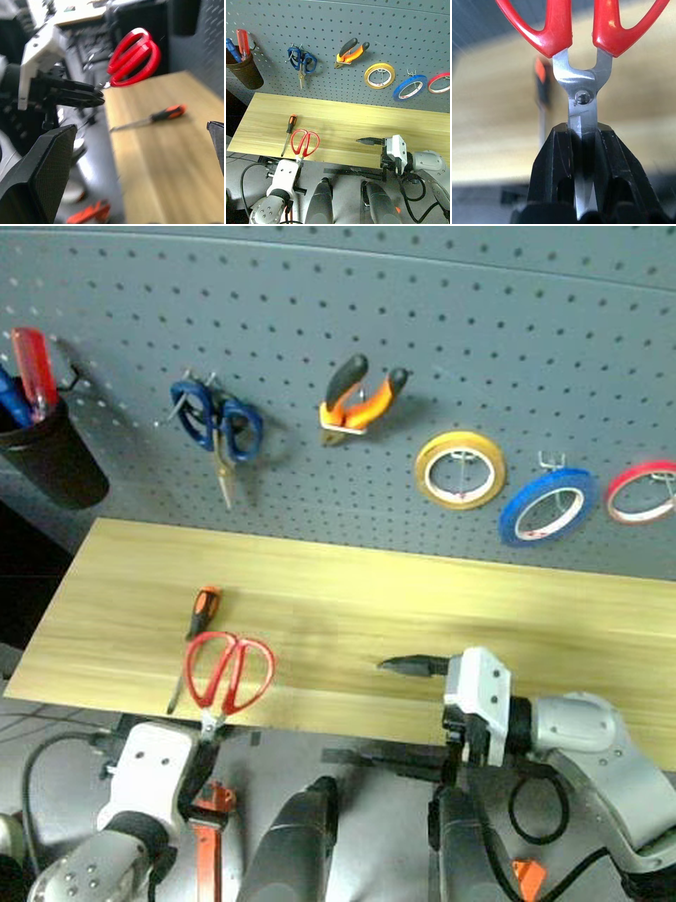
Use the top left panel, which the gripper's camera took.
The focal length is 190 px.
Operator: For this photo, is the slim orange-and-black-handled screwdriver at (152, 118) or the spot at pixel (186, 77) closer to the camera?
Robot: the slim orange-and-black-handled screwdriver at (152, 118)
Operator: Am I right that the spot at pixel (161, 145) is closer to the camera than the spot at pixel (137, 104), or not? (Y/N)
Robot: Y
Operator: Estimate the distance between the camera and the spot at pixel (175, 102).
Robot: approximately 19.0 inches
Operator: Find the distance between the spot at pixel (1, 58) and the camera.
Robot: approximately 10.0 inches
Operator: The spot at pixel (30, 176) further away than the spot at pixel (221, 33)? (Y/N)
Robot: N
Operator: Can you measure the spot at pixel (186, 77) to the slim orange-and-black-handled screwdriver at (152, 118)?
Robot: approximately 8.9 inches
